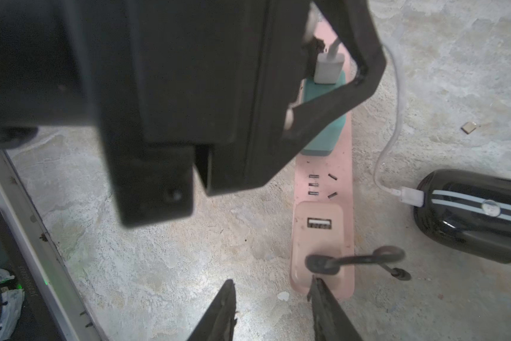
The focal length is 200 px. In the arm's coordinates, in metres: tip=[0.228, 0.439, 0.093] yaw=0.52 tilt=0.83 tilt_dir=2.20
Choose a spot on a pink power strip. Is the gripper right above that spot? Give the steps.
Pink power strip: pixel (322, 227)
Where the gripper would land: (284, 273)
Offset right in the image: about 0.024 m
Offset up in the image: about 0.026 m
Image right, in the arm's axes = (cos(yaw), sin(yaw)) = (cos(0.52), sin(0.52)) = (0.868, 0.497)
Image up, in the arm's axes = (-sin(yaw), cos(yaw)) = (-0.497, 0.868)
Move = offset right * image right + offset up * image up = 0.024 * (0.868, 0.497) + 0.026 * (-0.497, 0.868) = (0.008, 0.034) m
Goal = tip + move = (0.228, 0.439) + (0.008, 0.034) = (0.236, 0.473) m
Distance to move = sqrt(0.008^2 + 0.034^2) = 0.035 m
Lined up (within 0.02 m)? 0.035 >= 0.02, so no
